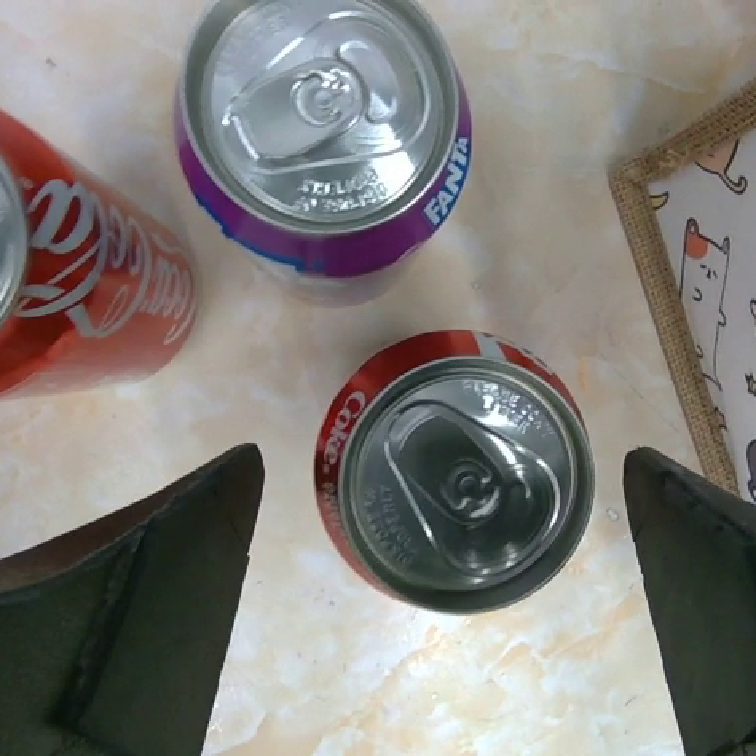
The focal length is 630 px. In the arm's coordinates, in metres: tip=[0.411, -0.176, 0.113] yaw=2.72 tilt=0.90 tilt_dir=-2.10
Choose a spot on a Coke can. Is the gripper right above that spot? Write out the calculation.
Coke can: at (456, 479)
Where the gripper would land: (444, 463)
Offset right in the picture ≈ 0.000 m
Offset up in the picture ≈ -0.001 m
Picture right, in the arm's axes = (cos(yaw), sin(yaw)) = (cos(2.72), sin(2.72)) = (-0.912, 0.409)
Picture up, in the arm's axes = (-sin(yaw), cos(yaw)) = (-0.409, -0.912)
Move = offset right × picture right + offset up × picture up = 0.000 × (-0.912, 0.409) + (-0.001) × (-0.409, -0.912) = (0.000, 0.001) m
Goal = tip + move = (0.411, -0.176) + (0.000, 0.001) = (0.411, -0.175) m
Distance to move = √(0.000² + 0.001²) = 0.001 m
Lined up (within 0.02 m)? 0.001 < 0.02, so yes
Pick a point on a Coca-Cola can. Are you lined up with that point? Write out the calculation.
Coca-Cola can: at (34, 271)
Where the gripper would land: (444, 463)
Offset right in the picture ≈ -0.082 m
Offset up in the picture ≈ 0.041 m
Picture right, in the arm's axes = (cos(yaw), sin(yaw)) = (cos(2.72), sin(2.72)) = (-0.912, 0.409)
Picture up, in the arm's axes = (-sin(yaw), cos(yaw)) = (-0.409, -0.912)
Move = offset right × picture right + offset up × picture up = -0.082 × (-0.912, 0.409) + 0.041 × (-0.409, -0.912) = (0.058, -0.071) m
Goal = tip + move = (0.411, -0.176) + (0.058, -0.071) = (0.469, -0.247) m
Distance to move = √(0.058² + (-0.071)²) = 0.092 m
Lined up (within 0.02 m)? 0.092 ≥ 0.02, so no
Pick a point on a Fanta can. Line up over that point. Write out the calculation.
Fanta can: at (321, 128)
Where the gripper would land: (444, 463)
Offset right in the picture ≈ -0.027 m
Offset up in the picture ≈ 0.069 m
Picture right, in the arm's axes = (cos(yaw), sin(yaw)) = (cos(2.72), sin(2.72)) = (-0.912, 0.409)
Picture up, in the arm's axes = (-sin(yaw), cos(yaw)) = (-0.409, -0.912)
Move = offset right × picture right + offset up × picture up = -0.027 × (-0.912, 0.409) + 0.069 × (-0.409, -0.912) = (-0.004, -0.074) m
Goal = tip + move = (0.411, -0.176) + (-0.004, -0.074) = (0.407, -0.250) m
Distance to move = √((-0.004)² + (-0.074)²) = 0.074 m
Already lined up (within 0.02 m)? 0.074 ≥ 0.02, so no
